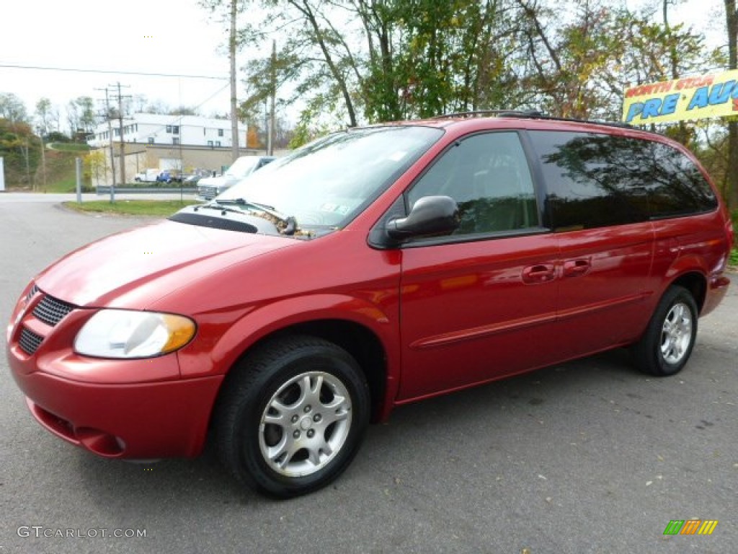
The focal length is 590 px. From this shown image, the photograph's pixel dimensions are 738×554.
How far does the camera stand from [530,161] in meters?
3.47

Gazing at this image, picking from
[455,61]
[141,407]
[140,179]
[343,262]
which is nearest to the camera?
[141,407]

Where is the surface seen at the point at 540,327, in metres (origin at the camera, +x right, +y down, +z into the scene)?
(1.00, 0.30, 3.43)

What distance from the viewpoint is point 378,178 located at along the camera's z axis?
303 cm

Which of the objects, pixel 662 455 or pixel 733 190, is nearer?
pixel 662 455

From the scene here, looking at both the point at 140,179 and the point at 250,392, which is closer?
the point at 250,392

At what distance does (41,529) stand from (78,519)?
136 mm

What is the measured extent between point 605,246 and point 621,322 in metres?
0.62

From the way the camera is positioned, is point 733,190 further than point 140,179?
No

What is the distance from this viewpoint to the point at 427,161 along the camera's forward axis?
305 cm

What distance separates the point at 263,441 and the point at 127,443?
55 centimetres

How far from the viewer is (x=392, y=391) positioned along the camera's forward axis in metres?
2.92

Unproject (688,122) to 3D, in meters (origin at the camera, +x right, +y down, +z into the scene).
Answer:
(6.41, -3.09, 11.81)

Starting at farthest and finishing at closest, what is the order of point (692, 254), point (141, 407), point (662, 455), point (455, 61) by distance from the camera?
1. point (455, 61)
2. point (692, 254)
3. point (662, 455)
4. point (141, 407)

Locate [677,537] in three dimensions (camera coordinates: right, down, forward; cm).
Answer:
(128, 108, 245)

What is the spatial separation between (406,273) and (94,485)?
1723mm

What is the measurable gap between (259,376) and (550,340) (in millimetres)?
1906

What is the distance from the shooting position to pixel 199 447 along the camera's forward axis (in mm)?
2441

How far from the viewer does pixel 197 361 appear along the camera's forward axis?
2289mm

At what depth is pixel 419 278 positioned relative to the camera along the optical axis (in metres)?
2.86

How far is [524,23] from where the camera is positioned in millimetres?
14992

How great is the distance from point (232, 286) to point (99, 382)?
604mm

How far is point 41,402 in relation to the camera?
2385 mm
